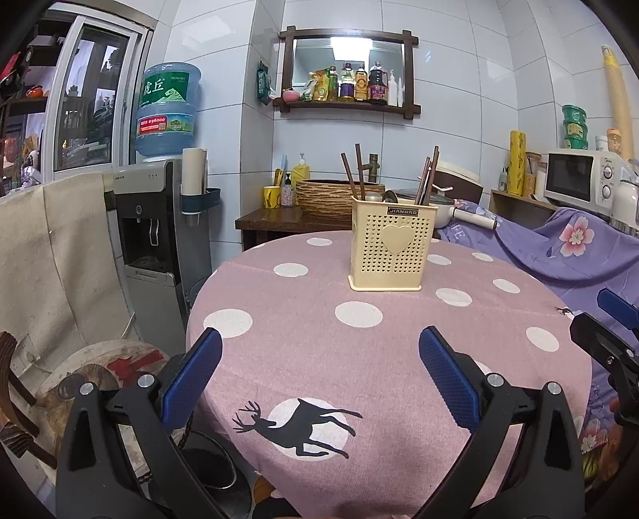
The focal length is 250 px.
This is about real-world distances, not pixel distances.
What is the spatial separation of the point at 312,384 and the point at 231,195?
0.899m

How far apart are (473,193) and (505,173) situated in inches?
14.98

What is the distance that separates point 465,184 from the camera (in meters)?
0.955

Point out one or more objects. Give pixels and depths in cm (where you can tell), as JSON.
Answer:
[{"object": "low stool", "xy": [100, 379]}, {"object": "cream perforated utensil holder", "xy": [389, 248], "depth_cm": 39.0}, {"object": "woven basket", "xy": [335, 198], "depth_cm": 87.6}, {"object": "microwave", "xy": [578, 178]}, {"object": "water dispenser", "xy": [159, 240]}, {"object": "round pink polka-dot table", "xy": [359, 359], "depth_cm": 26.2}]

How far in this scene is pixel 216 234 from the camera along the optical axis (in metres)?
1.022

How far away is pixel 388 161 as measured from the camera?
3.925 feet

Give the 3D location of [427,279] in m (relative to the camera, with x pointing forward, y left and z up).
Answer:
(0.466, -0.219, -0.044)

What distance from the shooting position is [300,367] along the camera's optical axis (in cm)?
24.8

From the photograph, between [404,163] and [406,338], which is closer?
[406,338]

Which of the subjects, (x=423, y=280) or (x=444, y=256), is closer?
(x=423, y=280)

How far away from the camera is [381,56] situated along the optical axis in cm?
99.3

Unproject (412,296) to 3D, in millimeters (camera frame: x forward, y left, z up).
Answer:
(401, -161, -67)

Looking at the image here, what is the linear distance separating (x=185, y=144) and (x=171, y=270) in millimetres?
495

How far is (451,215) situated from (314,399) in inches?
33.93

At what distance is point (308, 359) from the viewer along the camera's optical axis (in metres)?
0.262

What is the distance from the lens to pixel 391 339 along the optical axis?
0.296m

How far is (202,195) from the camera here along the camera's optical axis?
0.767 metres

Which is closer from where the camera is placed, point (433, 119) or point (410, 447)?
point (410, 447)
